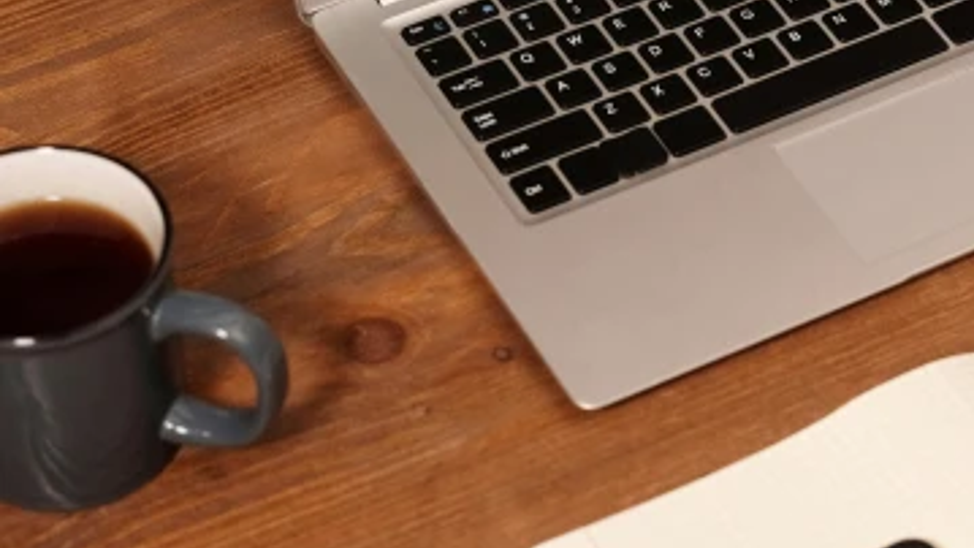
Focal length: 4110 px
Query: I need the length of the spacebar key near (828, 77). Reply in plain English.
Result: My estimate is 0.09 metres.
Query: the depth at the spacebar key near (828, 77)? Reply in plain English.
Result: Its depth is about 1.59 metres.
